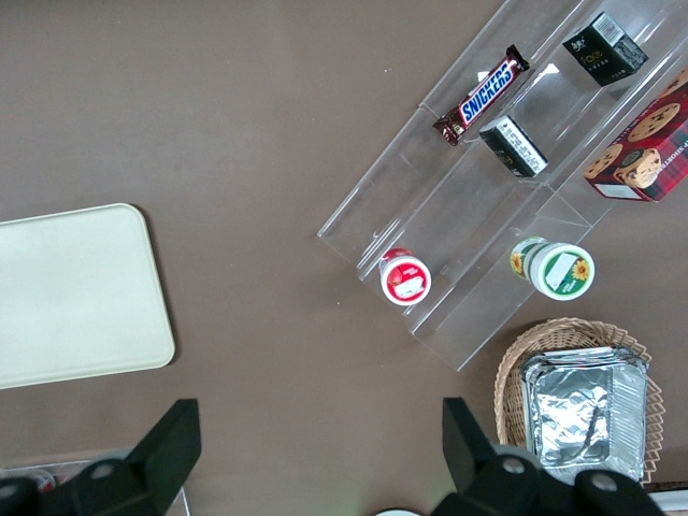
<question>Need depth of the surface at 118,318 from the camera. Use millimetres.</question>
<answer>649</answer>
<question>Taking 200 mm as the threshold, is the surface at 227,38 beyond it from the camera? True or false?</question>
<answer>true</answer>
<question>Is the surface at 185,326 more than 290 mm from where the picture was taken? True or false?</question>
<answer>true</answer>
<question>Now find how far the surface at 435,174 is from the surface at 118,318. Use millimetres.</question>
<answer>517</answer>
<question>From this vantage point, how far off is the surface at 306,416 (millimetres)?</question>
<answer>672</answer>
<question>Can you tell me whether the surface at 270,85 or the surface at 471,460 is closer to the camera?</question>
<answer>surface at 471,460</answer>
